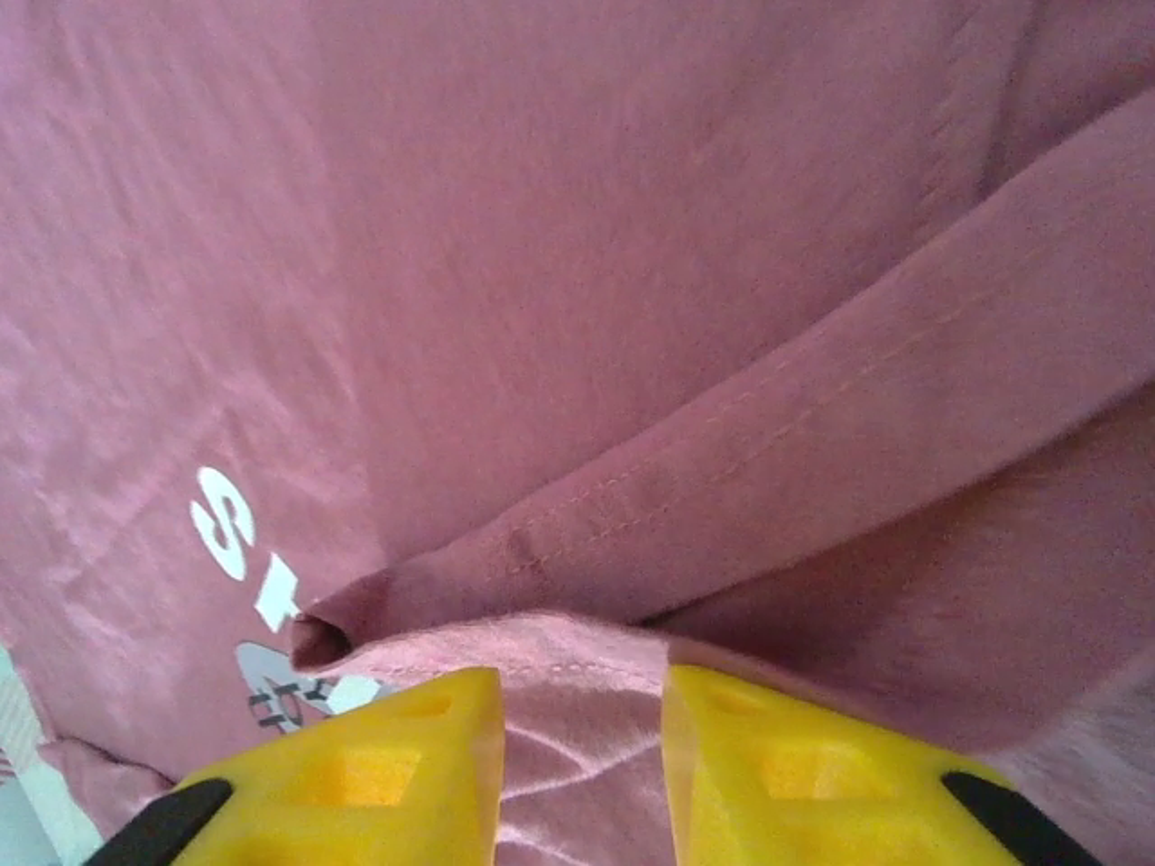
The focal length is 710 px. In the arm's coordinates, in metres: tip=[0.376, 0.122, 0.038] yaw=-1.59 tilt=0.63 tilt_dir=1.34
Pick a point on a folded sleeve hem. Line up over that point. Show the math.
Folded sleeve hem: pixel (722, 488)
Where the gripper would land: (624, 659)
Offset right in the image: about 0.010 m
Offset up in the image: about 0.027 m
Image right, in the arm's axes = (cos(yaw), sin(yaw)) = (cos(-1.59), sin(-1.59)) = (-0.019, -1.000)
Image up, in the arm's axes = (-sin(yaw), cos(yaw)) = (1.000, -0.019)
Move = offset right * image right + offset up * image up = 0.010 * (-0.019, -1.000) + 0.027 * (1.000, -0.019) = (0.027, -0.011) m
New position = tip + move = (0.376, 0.122) + (0.027, -0.011) = (0.403, 0.111) m
Length of the move = sqrt(0.027^2 + (-0.011)^2) = 0.029 m
Lined up before the move (within 0.02 m)? 0.029 >= 0.02, so no
